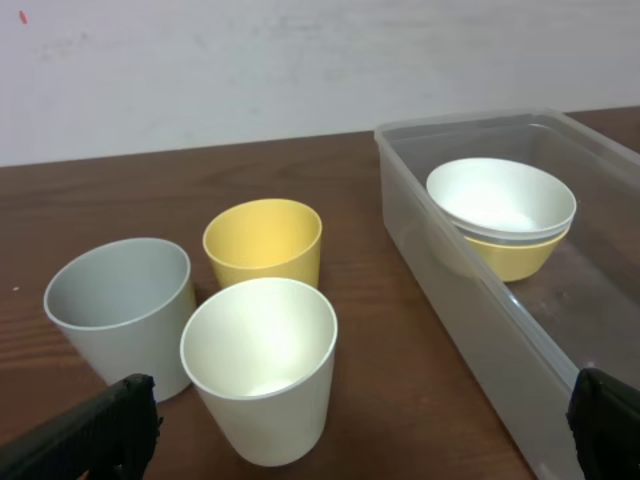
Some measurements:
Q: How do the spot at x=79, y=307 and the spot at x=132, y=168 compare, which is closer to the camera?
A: spot at x=79, y=307
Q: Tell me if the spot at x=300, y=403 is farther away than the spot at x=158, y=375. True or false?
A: False
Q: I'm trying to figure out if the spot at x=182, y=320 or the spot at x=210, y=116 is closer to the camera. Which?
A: spot at x=182, y=320
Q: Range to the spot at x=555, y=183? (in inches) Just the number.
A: 13.6
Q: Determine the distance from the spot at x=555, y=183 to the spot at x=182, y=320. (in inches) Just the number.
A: 12.0
